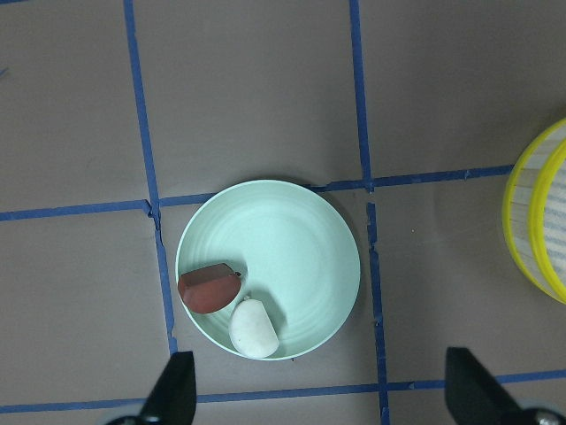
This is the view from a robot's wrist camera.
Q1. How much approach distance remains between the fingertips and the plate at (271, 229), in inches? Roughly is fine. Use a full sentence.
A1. For the fingertips to be even with the plate at (271, 229), the arm must advance 12 in.

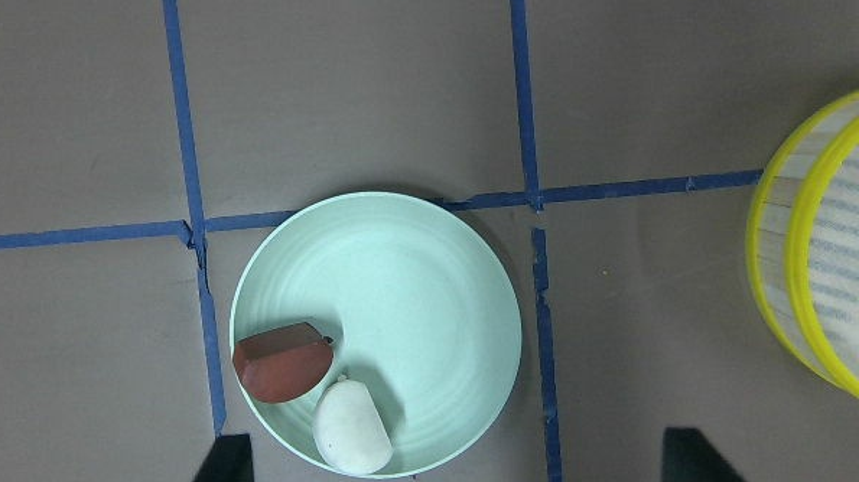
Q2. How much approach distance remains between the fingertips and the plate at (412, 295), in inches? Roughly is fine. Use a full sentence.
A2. For the fingertips to be even with the plate at (412, 295), the arm must advance 12 in.

